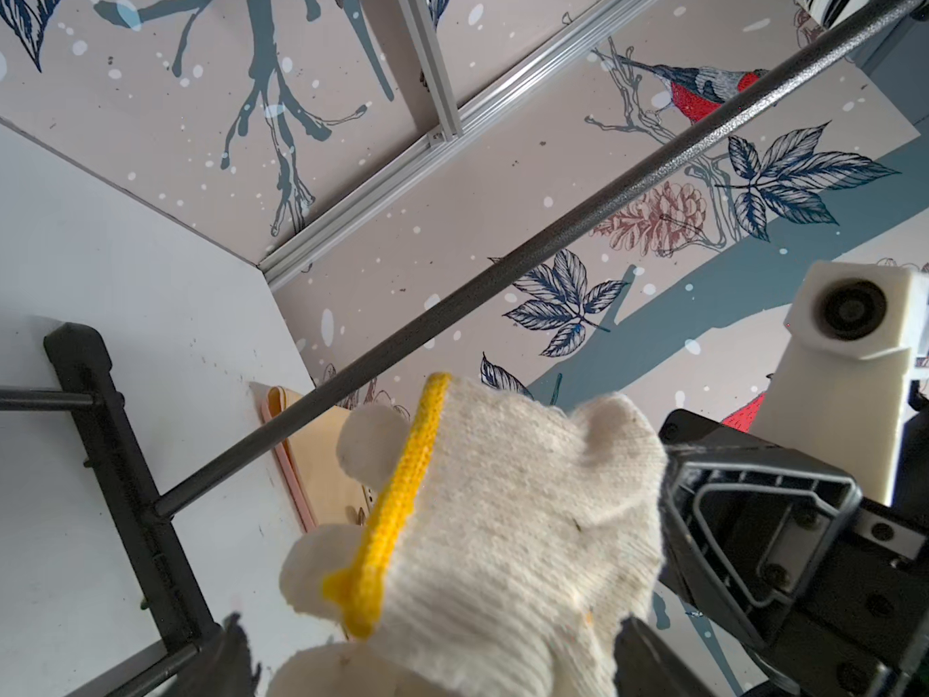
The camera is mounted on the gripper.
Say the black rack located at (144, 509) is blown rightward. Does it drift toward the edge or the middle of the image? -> The middle.
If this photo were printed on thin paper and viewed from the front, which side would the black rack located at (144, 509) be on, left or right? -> Left.
